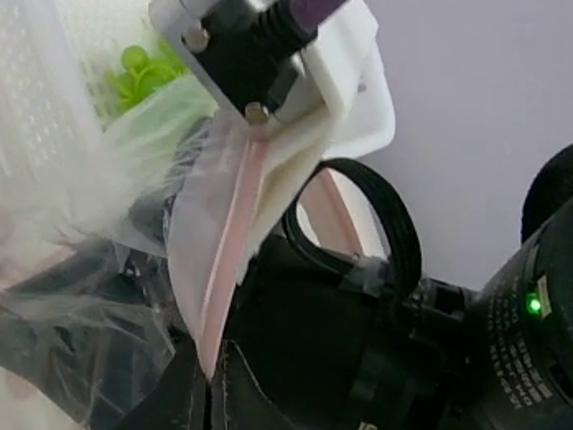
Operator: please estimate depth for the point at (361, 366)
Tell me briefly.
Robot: The estimated depth of the point at (361, 366) from the camera is 183 millimetres.
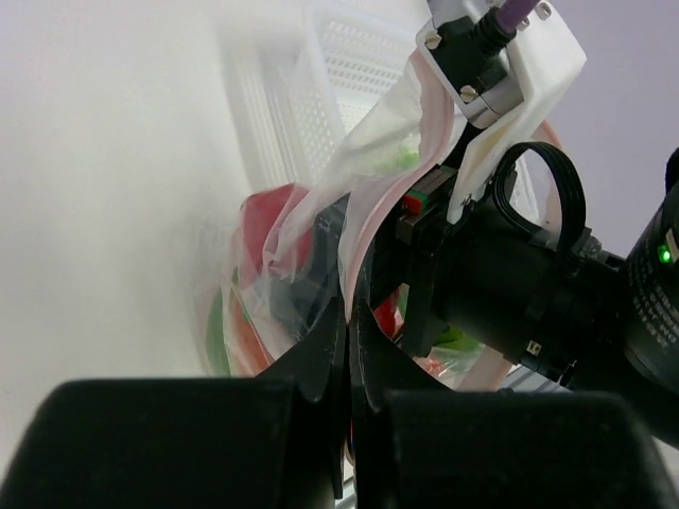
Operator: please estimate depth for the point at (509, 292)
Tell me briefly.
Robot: The estimated depth of the point at (509, 292) from the camera is 161 millimetres.
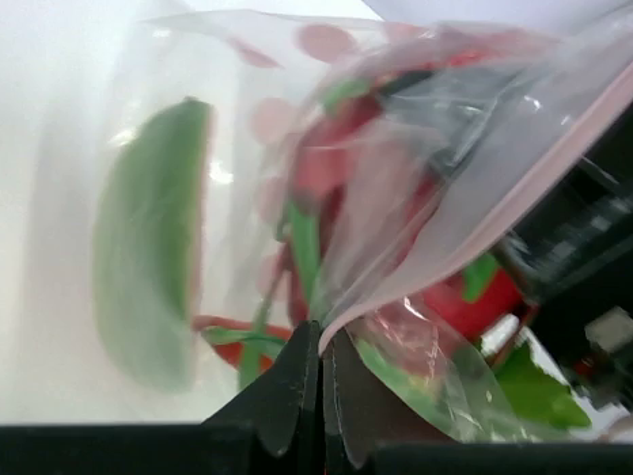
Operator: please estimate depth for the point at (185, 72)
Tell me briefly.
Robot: The estimated depth of the point at (185, 72) from the camera is 428 millimetres.
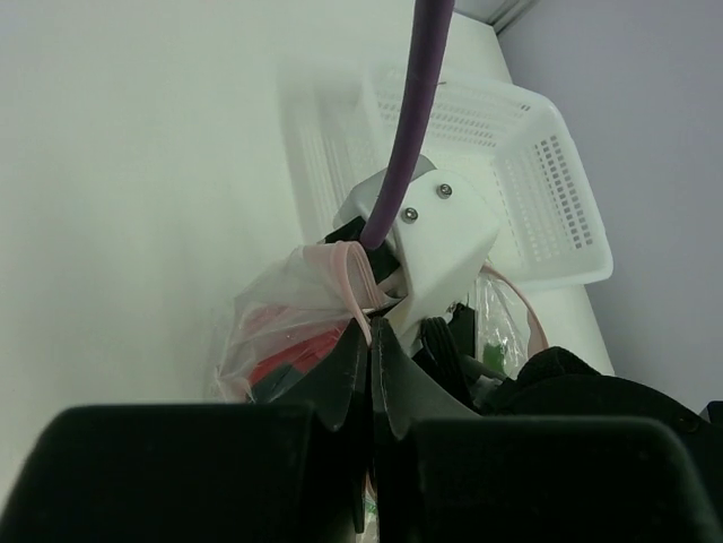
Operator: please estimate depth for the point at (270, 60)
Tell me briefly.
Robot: The estimated depth of the point at (270, 60) from the camera is 499 millimetres.
